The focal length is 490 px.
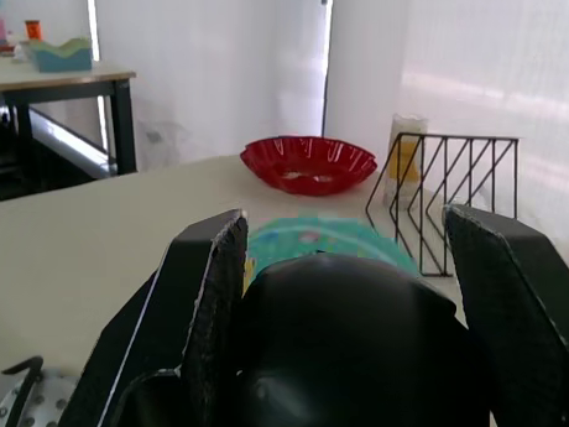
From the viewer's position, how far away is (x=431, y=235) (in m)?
0.68

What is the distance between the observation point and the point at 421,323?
7.7 centimetres

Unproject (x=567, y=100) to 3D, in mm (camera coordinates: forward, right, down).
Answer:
(727, 438, -174)

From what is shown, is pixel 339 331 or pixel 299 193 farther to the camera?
pixel 299 193

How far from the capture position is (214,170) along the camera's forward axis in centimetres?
92.6

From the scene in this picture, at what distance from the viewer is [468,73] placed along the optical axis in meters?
0.84

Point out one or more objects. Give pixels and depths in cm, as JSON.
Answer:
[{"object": "black T-handle", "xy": [354, 358], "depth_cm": 7.1}]

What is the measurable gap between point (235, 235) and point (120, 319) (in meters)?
0.03

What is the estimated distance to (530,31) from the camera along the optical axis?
2.447 feet

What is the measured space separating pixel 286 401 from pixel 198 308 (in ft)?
0.06

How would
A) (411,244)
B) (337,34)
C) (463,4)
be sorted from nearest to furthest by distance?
(411,244)
(463,4)
(337,34)

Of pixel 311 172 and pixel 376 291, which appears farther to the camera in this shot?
pixel 311 172

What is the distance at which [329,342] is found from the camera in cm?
7.2

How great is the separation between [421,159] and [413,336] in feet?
2.30

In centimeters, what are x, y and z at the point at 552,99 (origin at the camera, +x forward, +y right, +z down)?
(74.2, 42.3, -17.9)

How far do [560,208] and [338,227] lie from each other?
59.0cm

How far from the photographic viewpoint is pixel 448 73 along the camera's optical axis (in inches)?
34.21

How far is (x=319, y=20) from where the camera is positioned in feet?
3.57
